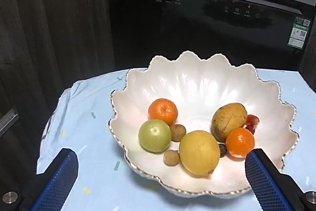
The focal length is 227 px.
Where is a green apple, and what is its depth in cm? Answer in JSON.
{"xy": [154, 136], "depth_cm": 30.8}
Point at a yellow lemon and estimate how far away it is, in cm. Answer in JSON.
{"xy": [198, 152], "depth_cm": 27.4}
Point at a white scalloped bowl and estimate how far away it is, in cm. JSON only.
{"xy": [197, 78], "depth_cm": 42.8}
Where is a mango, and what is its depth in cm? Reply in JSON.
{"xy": [229, 117], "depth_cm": 34.0}
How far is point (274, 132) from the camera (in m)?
0.33
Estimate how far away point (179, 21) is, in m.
0.62
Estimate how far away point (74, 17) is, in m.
0.60
